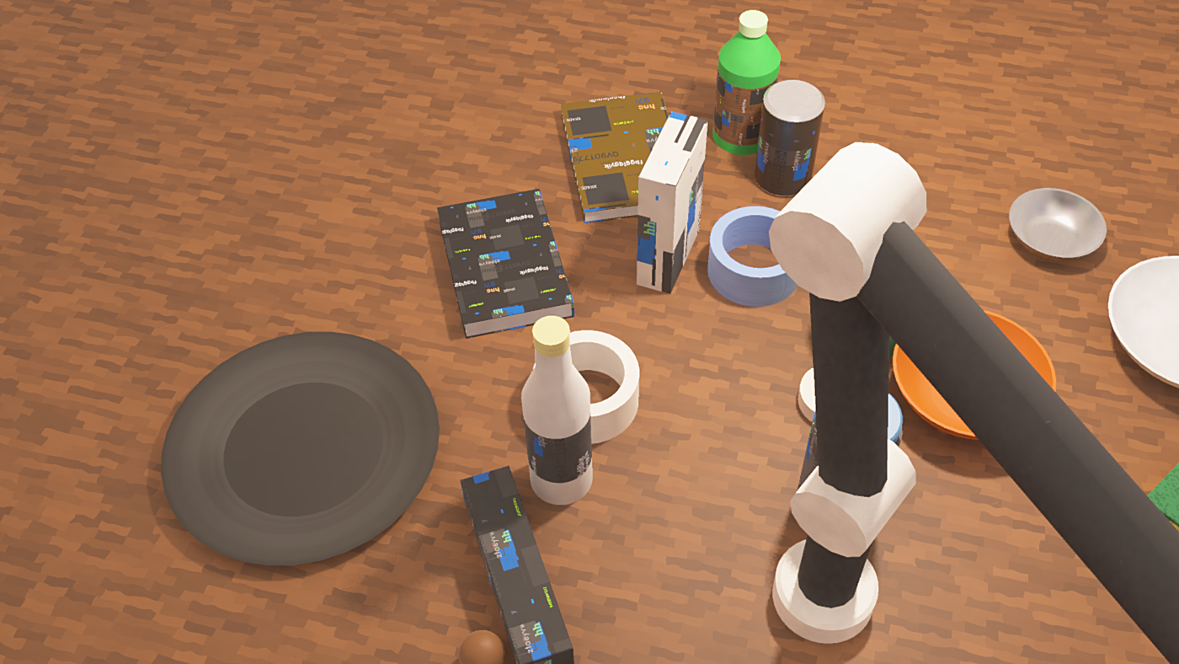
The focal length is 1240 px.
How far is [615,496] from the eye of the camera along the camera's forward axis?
1183 millimetres

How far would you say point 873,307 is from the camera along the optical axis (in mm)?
750

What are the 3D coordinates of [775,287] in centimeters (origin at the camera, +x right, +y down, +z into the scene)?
(19.4, -4.6, 130.0)

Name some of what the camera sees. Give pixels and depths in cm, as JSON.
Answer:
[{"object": "book", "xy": [504, 263], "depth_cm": 133.2}]

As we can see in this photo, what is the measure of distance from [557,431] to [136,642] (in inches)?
16.49

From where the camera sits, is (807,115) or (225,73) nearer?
(807,115)

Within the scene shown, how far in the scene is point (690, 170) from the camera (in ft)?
4.104

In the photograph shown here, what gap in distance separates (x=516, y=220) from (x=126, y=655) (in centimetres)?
59.1

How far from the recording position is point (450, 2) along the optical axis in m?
1.648

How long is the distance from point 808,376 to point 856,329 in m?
0.443

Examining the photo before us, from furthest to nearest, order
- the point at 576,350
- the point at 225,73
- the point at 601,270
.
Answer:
the point at 225,73 > the point at 601,270 > the point at 576,350

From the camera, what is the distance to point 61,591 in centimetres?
113.3

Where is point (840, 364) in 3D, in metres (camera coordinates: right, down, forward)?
(0.168, 0.022, 0.829)

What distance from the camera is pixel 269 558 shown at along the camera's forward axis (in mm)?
1133

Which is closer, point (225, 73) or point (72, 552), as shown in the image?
point (72, 552)

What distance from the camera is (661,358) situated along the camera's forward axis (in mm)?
1282

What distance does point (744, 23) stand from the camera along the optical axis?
1.344 meters

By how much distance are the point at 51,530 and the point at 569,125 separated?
71.3 centimetres
